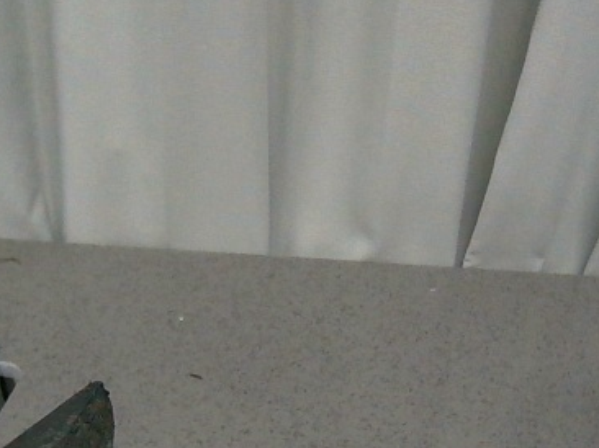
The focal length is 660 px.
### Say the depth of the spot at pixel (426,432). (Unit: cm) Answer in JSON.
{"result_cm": 46}

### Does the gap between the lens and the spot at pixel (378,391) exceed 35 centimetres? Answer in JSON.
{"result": true}

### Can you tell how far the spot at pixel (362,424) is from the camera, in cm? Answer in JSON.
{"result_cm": 47}

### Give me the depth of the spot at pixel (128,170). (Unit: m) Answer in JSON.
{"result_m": 0.63}

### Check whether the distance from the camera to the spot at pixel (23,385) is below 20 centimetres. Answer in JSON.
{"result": false}

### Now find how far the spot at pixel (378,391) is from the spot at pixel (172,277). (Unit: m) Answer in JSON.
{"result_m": 0.23}

